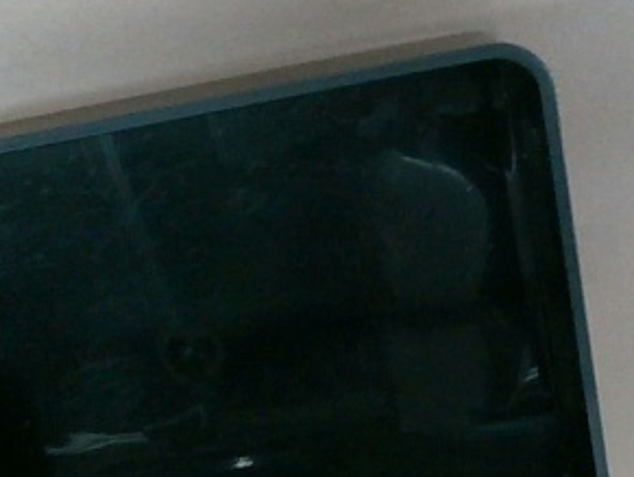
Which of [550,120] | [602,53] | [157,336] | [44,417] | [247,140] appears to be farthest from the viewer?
[44,417]

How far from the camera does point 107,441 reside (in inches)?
16.03

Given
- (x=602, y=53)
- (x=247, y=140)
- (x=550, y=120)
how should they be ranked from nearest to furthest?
(x=550, y=120), (x=602, y=53), (x=247, y=140)

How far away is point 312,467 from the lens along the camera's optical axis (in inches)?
15.50

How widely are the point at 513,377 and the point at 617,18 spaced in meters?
0.157

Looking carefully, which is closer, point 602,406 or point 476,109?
point 476,109

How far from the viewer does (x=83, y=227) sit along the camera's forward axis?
14.50 inches

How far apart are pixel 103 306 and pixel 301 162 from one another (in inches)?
4.43

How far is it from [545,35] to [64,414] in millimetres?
273

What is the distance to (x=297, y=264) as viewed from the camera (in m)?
0.358

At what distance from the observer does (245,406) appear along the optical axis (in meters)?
0.388

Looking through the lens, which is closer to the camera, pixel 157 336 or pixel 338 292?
pixel 338 292

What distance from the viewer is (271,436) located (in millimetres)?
391

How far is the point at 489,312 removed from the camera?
35.1 centimetres

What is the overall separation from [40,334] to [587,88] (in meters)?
0.259

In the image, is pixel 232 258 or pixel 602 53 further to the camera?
pixel 232 258

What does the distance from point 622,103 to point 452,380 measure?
0.455 ft

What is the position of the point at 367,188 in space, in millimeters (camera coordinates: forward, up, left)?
(340, 20, -21)

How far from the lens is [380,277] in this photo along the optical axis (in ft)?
1.160

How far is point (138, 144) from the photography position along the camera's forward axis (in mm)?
350

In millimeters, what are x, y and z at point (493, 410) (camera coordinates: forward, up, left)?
(368, -76, -78)

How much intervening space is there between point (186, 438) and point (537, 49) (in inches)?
9.23

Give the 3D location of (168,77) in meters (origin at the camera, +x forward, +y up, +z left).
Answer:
(0.340, 0.064, 0.057)
